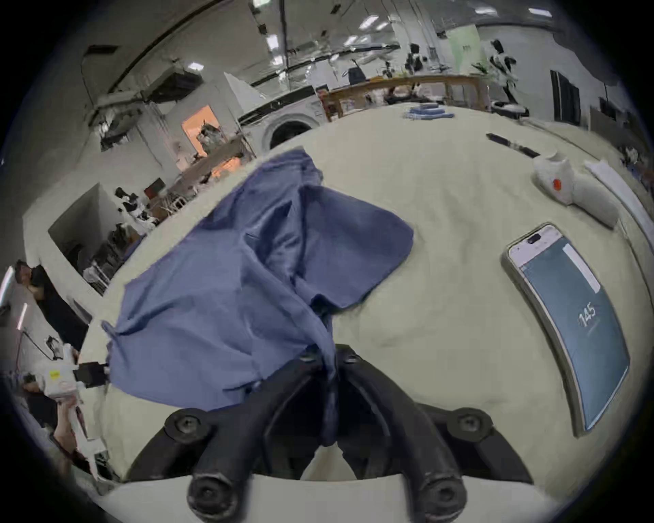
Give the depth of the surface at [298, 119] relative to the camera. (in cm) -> The depth is 111.6 cm.
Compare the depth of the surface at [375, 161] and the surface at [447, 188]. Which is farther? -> The surface at [375, 161] is further.
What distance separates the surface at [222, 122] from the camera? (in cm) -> 429.0 cm, roughly.
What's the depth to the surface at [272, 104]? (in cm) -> Roughly 100.4 cm.
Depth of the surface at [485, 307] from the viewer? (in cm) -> Estimated at 9.2 cm.
